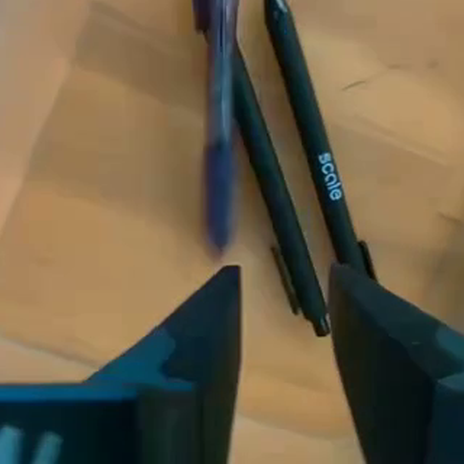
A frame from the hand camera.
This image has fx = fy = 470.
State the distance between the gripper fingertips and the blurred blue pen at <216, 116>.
around 85 mm
